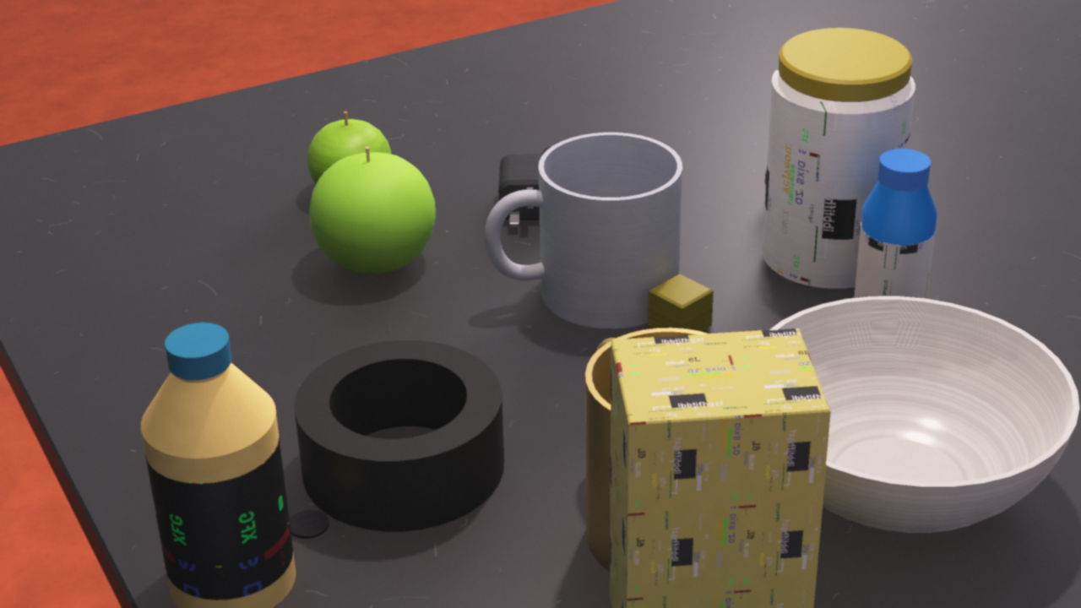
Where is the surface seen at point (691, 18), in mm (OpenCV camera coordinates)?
(131, -248, 1509)

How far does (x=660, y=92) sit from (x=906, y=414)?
0.47 metres

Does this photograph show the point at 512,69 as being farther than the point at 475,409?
Yes

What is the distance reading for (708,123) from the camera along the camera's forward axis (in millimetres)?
1338

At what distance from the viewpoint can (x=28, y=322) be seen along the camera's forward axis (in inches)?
44.01

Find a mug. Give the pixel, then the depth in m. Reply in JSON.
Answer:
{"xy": [600, 235], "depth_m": 1.062}

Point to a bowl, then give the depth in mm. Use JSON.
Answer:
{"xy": [933, 410], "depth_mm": 996}

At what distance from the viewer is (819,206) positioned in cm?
109.3

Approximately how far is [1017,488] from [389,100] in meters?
0.67

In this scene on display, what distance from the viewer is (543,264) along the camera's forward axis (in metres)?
1.11

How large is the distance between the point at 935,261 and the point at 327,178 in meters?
0.41

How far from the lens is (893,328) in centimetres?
100.4

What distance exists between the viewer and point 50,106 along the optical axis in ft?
9.34

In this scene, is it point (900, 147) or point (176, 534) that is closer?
point (176, 534)

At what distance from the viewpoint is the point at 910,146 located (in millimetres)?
1300

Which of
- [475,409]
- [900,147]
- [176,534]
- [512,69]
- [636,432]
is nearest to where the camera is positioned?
[636,432]

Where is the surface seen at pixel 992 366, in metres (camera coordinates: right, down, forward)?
(0.256, 0.035, 0.983)

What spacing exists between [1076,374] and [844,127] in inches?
8.02

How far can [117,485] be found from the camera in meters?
0.97
